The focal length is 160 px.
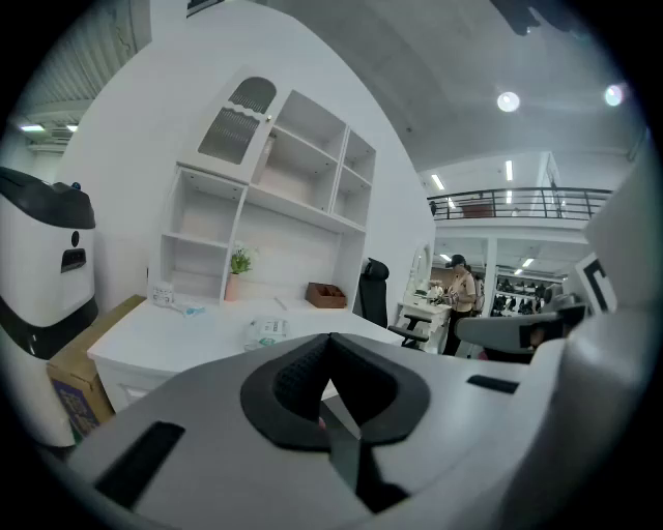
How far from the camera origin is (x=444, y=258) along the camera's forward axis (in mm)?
4695

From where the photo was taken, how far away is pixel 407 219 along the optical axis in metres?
1.684

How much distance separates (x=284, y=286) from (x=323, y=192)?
591mm

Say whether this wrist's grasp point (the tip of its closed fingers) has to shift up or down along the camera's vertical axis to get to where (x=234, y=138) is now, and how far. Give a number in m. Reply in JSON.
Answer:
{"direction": "up", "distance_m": 0.540}

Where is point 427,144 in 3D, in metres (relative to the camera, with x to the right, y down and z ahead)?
(2.863, -3.413, 3.501)

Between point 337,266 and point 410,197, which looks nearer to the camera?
point 337,266

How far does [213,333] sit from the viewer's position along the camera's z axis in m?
0.355

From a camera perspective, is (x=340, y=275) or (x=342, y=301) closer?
(x=342, y=301)

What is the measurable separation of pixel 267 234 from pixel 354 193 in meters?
0.659

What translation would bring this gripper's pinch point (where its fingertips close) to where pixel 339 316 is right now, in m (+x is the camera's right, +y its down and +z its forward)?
(0.044, 0.241, 0.687)

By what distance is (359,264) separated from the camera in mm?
921

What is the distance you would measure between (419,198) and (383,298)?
1511 mm

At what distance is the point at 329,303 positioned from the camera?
858mm

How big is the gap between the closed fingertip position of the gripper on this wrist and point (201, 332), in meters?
0.444

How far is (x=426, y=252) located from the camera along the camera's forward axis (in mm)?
2080

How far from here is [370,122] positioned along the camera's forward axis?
123.5cm

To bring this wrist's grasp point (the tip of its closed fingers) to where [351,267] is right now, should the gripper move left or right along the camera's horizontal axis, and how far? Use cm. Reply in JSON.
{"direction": "right", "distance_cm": 13.1}

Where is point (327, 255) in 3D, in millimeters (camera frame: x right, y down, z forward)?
(-11, -38, 1065)

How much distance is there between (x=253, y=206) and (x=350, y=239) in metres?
0.625

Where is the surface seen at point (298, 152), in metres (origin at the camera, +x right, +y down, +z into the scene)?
(-0.162, -0.576, 0.727)

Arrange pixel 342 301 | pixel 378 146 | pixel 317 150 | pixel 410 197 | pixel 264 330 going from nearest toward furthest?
pixel 264 330, pixel 317 150, pixel 342 301, pixel 378 146, pixel 410 197

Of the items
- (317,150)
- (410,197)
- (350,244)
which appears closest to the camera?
(317,150)

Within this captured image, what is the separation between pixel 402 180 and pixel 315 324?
1789 millimetres

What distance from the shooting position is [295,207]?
2.362 ft

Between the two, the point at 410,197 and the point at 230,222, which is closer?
the point at 230,222

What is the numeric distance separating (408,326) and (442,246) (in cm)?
469.9

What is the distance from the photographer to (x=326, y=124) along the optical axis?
0.792m
